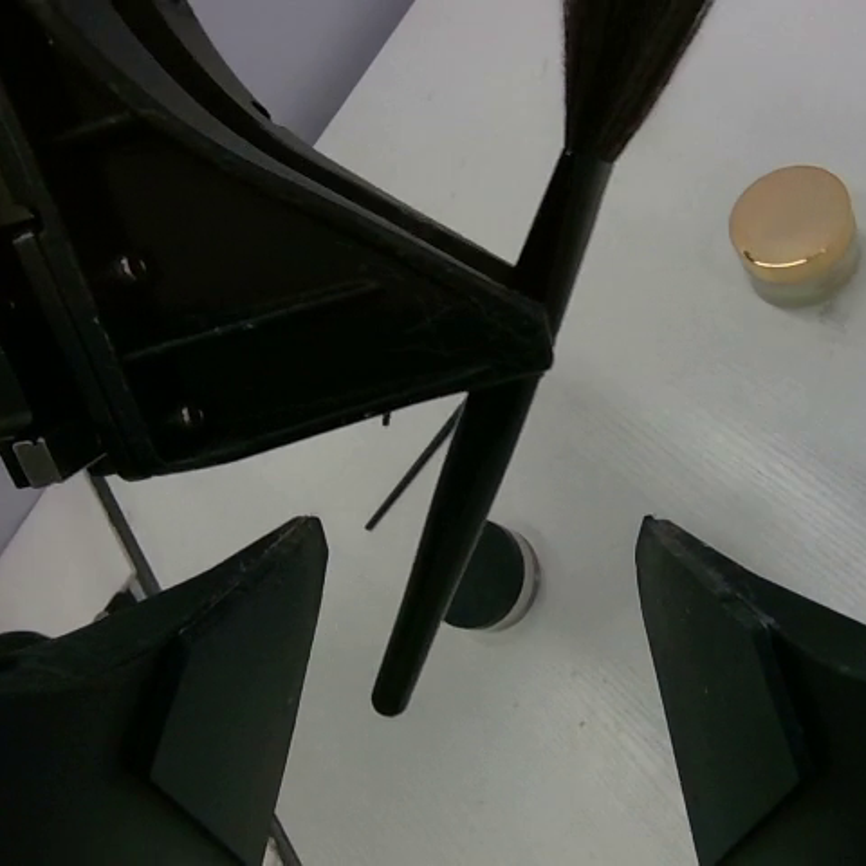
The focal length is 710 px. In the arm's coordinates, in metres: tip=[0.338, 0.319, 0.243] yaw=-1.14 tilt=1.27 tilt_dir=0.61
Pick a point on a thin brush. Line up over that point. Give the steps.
Thin brush: at (621, 46)
Spot straight below the gripper: (735, 627)
Offset right in the picture ≈ 0.052 m (measured parallel to the ground, though from here the point appears left of the landing spot)
Offset up in the picture ≈ 0.067 m
Picture right, in the arm's axes = (cos(yaw), sin(yaw)) = (cos(-1.14), sin(-1.14)) = (0.418, -0.909)
Picture up, in the arm's axes = (-sin(yaw), cos(yaw)) = (0.909, 0.418)
Move = offset right × picture right + offset up × picture up = 0.052 × (0.418, -0.909) + 0.067 × (0.909, 0.418) = (0.083, -0.019) m
Target = tip + move = (0.338, 0.319) + (0.083, -0.019) = (0.421, 0.300) m
Distance to move = √(0.083² + (-0.019)²) = 0.085 m
Lined up before the move (within 0.02 m)? 0.085 ≥ 0.02, so no
